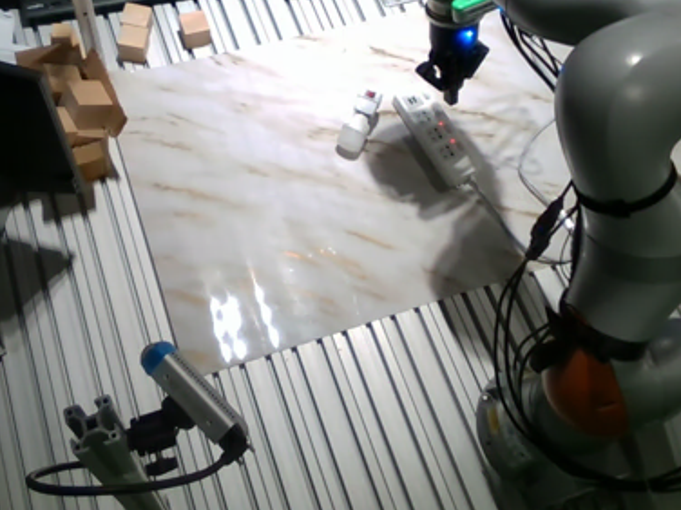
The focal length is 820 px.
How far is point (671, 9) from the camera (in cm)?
82.8
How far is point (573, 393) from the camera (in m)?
0.95
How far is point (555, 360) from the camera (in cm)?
97.1
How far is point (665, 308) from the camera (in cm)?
90.7
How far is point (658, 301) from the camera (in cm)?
90.0
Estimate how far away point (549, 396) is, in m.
0.98
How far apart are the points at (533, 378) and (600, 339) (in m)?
0.12
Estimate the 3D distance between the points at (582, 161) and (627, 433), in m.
0.35
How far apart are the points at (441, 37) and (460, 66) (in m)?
0.09
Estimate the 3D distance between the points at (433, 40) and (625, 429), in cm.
60.8
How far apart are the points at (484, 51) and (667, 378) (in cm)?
57.2
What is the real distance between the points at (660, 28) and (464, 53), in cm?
47.4
